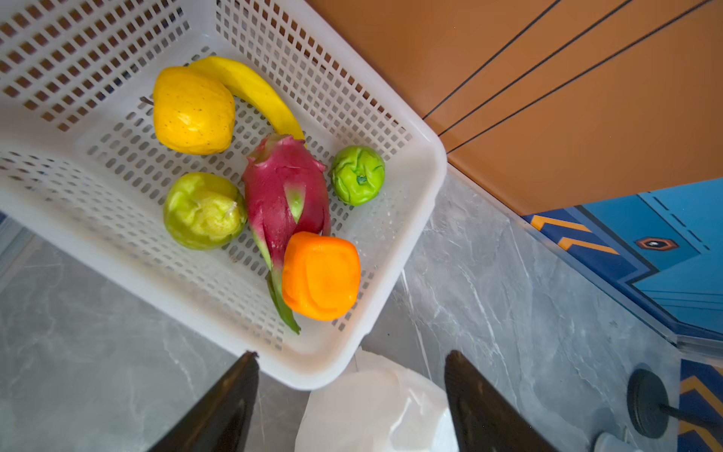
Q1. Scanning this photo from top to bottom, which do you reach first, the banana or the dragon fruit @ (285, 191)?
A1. the banana

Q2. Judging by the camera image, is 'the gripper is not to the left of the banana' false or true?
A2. true

